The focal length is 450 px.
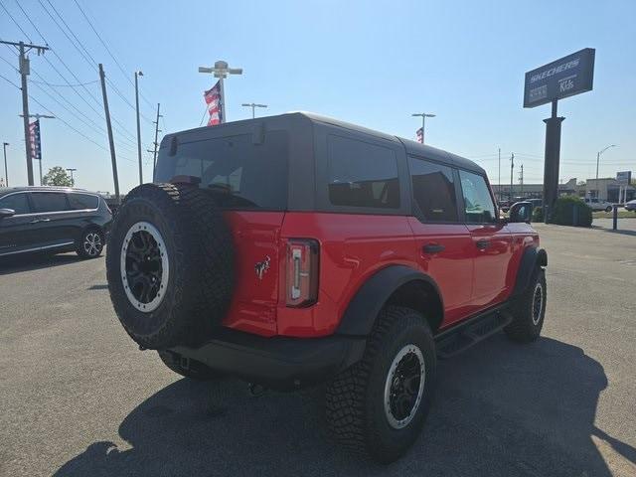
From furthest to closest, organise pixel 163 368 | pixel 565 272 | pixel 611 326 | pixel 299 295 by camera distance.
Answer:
pixel 565 272 → pixel 611 326 → pixel 163 368 → pixel 299 295

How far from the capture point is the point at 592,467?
2.61 metres

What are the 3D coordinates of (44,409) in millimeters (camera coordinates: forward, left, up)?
(3213, 1958, -1226)

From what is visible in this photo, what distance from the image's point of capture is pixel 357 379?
96.4 inches

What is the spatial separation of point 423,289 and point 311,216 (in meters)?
1.12

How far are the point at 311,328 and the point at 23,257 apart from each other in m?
9.61

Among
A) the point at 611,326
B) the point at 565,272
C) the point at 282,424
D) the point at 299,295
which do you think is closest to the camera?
the point at 299,295

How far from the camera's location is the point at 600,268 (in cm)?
1010

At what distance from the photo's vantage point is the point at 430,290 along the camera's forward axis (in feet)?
10.1

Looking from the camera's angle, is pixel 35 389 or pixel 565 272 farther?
pixel 565 272

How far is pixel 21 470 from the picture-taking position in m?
2.49

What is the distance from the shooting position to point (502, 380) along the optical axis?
388 cm

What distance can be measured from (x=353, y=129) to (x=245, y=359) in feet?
4.92

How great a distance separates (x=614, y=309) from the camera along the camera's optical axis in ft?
20.8

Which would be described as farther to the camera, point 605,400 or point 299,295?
point 605,400

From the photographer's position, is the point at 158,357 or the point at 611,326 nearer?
the point at 158,357

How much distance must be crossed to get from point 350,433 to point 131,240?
65.2 inches

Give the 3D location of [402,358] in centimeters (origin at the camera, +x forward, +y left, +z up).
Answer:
(274, -52, -73)

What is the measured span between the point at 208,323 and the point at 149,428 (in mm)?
1098

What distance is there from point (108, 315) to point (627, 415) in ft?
18.2

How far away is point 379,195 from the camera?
288 cm

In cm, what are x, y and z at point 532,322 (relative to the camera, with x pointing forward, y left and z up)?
(479, -228, -90)

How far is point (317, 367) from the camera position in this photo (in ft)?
7.37
